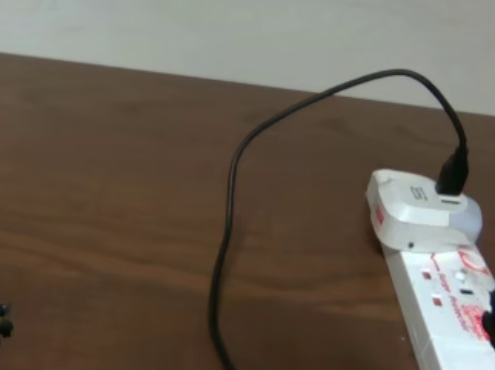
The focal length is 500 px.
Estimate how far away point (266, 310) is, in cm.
31.8
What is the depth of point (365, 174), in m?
0.473
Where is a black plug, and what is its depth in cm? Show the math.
Location: (454, 172)
Edge pixels: (446, 194), (462, 146)
Apparent size = sqrt((462 - 446)**2 + (194 - 146)**2) = 51 px
Real size ~ 3.6 cm
Distance from the camera = focal length * real size / apparent size = 500 * 3.6 / 51 = 35.3 cm
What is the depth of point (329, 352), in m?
0.296
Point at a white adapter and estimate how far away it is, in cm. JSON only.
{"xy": [426, 223], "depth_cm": 33.3}
